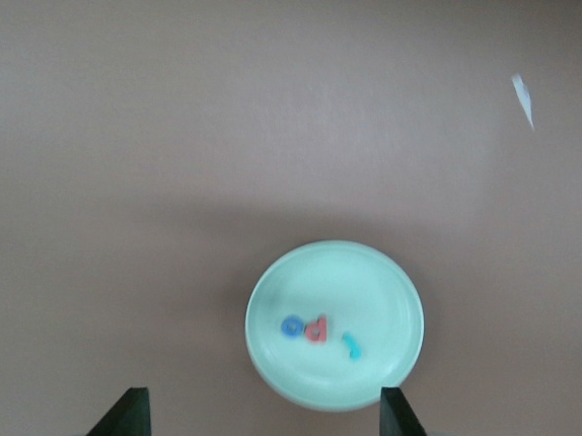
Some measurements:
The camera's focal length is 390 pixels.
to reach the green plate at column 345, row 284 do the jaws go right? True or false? true
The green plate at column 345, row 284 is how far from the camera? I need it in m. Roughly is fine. 0.45 m
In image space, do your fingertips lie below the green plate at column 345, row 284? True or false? true
